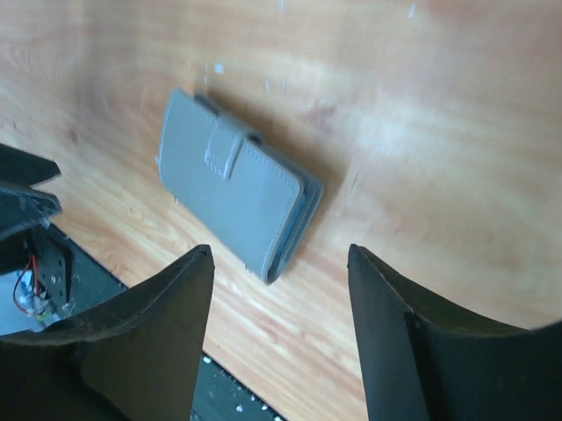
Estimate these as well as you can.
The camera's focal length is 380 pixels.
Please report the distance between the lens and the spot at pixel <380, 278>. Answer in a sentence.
The camera sees the spot at pixel <380, 278> at a depth of 10.3 centimetres.

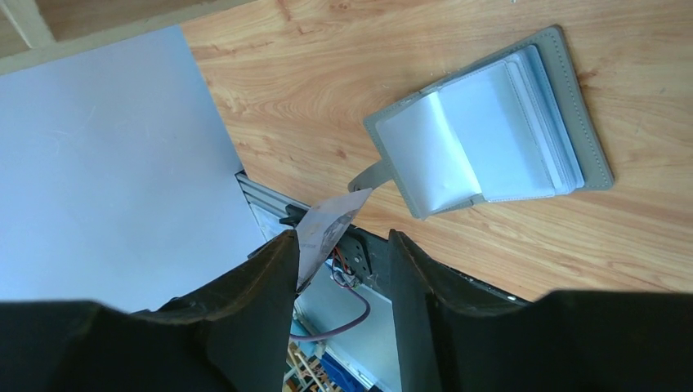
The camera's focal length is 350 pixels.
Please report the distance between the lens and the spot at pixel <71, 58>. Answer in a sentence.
The camera sees the spot at pixel <71, 58> at a depth of 54.0 centimetres.

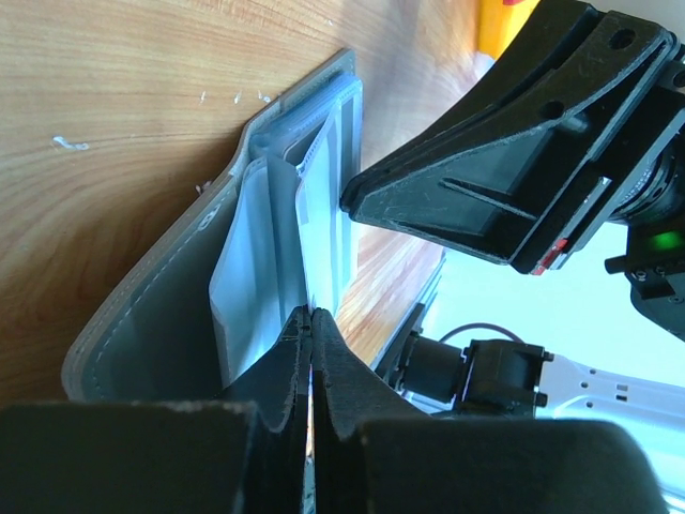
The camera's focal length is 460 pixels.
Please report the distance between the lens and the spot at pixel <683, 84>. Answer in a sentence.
The camera sees the spot at pixel <683, 84> at a depth of 17.4 centimetres.

